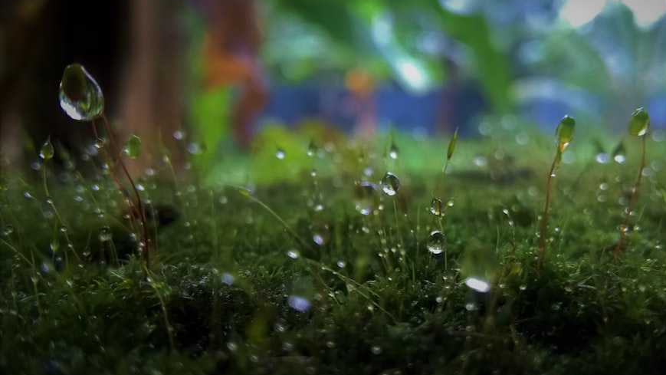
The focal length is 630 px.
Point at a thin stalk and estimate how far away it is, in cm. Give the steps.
Location: (132, 187)
Opposite edges: (102, 113), (148, 265)
Apparent size = √((148 − 102)² + (265 − 113)²) = 159 px
Actual size ≈ 1.0 cm
Depth = focal length × actual size / apparent size = 630 × 1.0 / 159 = 4.0 cm
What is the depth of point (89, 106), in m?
0.04
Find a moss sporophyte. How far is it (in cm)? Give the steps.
Location: (93, 109)
Opposite edges: (72, 65), (173, 346)
Apparent size = √((173 − 72)² + (346 − 65)²) = 299 px
Actual size ≈ 1.8 cm
Depth = focal length × actual size / apparent size = 630 × 1.8 / 299 = 3.8 cm
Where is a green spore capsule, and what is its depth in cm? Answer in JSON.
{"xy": [80, 93], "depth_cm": 3.7}
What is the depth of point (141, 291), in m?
0.04
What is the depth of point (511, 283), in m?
0.04
